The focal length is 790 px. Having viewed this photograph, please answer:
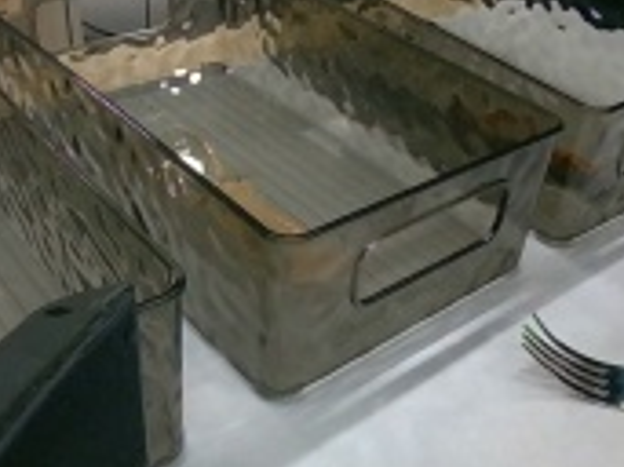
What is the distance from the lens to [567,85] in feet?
1.72

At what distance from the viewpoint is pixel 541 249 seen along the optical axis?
0.38m

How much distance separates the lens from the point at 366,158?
43.3 cm

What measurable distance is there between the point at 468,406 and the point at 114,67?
0.995 feet

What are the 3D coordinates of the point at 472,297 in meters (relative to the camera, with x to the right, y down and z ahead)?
(0.072, 0.029, 0.347)

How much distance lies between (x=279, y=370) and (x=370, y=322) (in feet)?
0.14

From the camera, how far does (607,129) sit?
347 millimetres

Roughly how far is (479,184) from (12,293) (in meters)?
0.19

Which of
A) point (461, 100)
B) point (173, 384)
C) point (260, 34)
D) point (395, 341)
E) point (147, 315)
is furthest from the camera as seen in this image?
point (260, 34)

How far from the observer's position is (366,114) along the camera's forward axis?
1.403ft

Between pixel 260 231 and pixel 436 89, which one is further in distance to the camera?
pixel 436 89

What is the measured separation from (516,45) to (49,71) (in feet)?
1.09

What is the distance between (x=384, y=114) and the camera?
0.41m

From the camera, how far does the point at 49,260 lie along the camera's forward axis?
33.8 cm

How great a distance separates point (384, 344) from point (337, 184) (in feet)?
0.40

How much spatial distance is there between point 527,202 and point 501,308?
4.8cm

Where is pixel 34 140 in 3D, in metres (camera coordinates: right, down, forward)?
(-0.101, -0.034, 0.300)

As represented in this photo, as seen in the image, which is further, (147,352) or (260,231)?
(260,231)

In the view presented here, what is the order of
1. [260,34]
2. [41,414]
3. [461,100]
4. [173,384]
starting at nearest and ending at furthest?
1. [41,414]
2. [173,384]
3. [461,100]
4. [260,34]

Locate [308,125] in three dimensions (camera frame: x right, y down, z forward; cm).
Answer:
(-0.1, -6.2, 46.3)

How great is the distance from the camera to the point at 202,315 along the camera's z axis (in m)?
0.31

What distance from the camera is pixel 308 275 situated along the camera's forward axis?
260 millimetres

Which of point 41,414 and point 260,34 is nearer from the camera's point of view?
point 41,414
